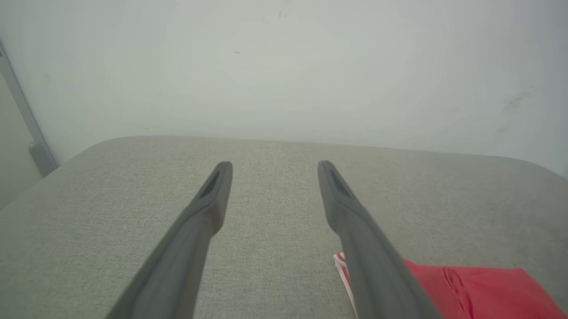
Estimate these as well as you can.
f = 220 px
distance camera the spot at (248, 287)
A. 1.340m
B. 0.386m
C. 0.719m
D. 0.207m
D
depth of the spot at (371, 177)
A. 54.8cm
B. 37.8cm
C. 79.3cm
B
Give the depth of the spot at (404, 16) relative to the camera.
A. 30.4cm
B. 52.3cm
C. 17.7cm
B
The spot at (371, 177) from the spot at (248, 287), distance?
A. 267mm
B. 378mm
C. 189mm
A
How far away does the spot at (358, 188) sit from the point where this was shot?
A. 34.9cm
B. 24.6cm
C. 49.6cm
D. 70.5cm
A
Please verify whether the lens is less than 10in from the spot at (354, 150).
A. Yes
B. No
B
